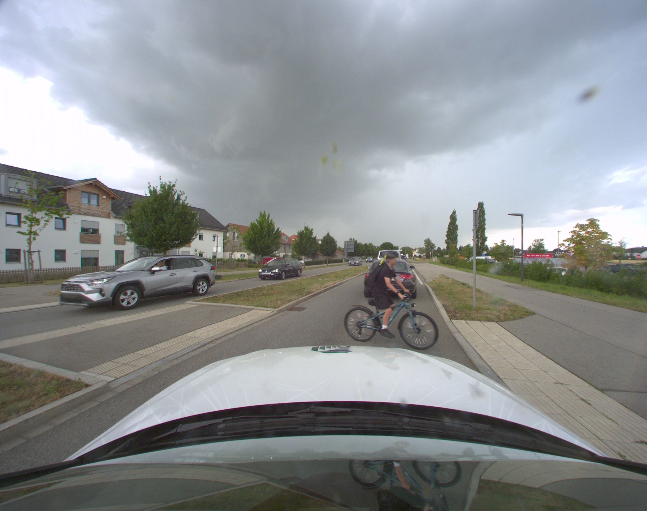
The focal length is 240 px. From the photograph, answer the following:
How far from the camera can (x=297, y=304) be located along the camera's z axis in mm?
7957

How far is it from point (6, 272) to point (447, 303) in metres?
27.3

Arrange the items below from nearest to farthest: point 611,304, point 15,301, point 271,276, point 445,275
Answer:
1. point 611,304
2. point 15,301
3. point 271,276
4. point 445,275

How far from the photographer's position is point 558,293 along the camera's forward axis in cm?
986

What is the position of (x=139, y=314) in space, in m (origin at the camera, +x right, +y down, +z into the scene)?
(-4.97, 1.58, 6.39)

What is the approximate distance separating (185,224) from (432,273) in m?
19.7

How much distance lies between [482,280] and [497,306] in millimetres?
10127

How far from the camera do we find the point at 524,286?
12391mm

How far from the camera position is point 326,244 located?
1963 inches

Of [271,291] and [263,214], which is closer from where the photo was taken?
[271,291]

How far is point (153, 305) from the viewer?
801 centimetres

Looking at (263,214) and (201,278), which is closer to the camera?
(201,278)

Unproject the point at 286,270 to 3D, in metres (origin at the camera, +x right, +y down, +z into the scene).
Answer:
(-2.96, 1.14, 17.08)

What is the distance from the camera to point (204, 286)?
9.95 m

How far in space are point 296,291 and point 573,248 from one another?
64.8 ft

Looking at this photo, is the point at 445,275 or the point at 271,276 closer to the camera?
the point at 271,276

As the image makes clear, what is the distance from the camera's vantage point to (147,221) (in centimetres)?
1554

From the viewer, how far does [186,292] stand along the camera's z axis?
378 inches

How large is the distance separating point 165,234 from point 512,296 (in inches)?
732

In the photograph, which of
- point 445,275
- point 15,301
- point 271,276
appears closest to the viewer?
point 15,301

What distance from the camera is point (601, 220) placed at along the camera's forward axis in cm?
1656

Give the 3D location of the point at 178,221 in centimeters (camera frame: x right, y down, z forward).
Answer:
(-986, -211, 1600)

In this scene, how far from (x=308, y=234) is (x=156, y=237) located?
24.3 m
